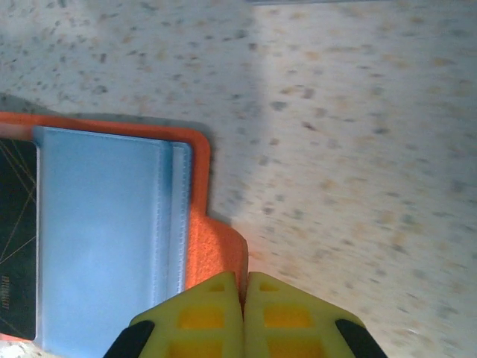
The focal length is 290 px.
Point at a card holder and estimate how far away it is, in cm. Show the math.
Position in the image: (112, 249)
Opposite edges: (112, 135), (112, 338)
Apparent size = 338 − 135 = 203 px
Actual size ≈ 8.0 cm
Distance from the camera = focal length × actual size / apparent size = 290 × 8.0 / 203 = 11.4 cm
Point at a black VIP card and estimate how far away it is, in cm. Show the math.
Position in the image: (17, 153)
Opposite edges: (18, 140), (18, 336)
Apparent size = 336 − 140 = 196 px
Actual size ≈ 8.6 cm
Distance from the camera = focal length × actual size / apparent size = 290 × 8.6 / 196 = 12.7 cm
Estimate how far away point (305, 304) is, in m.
0.07
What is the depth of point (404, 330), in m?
0.09
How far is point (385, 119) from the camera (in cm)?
8.6
